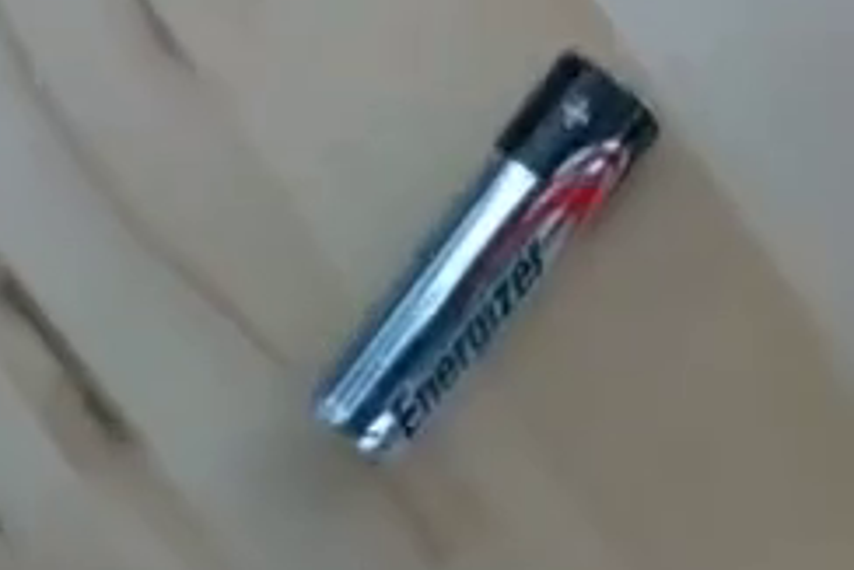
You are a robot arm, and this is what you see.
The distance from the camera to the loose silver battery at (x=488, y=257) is 13 centimeters.
